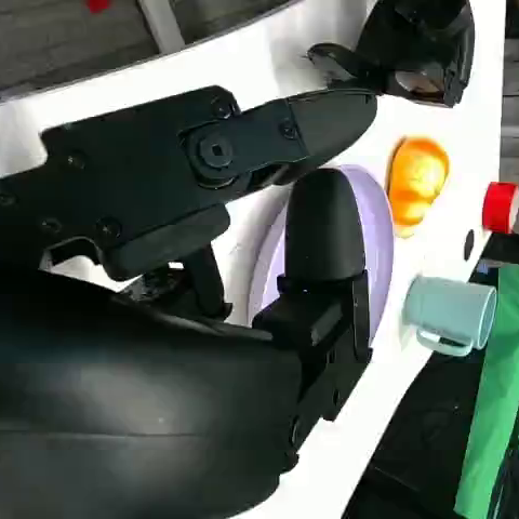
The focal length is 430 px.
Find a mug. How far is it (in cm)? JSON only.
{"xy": [452, 315], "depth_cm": 51.1}
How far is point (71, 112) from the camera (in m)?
0.175
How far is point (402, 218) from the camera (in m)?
0.430
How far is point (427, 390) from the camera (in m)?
0.920
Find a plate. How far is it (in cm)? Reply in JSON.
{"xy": [381, 253], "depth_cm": 40.6}
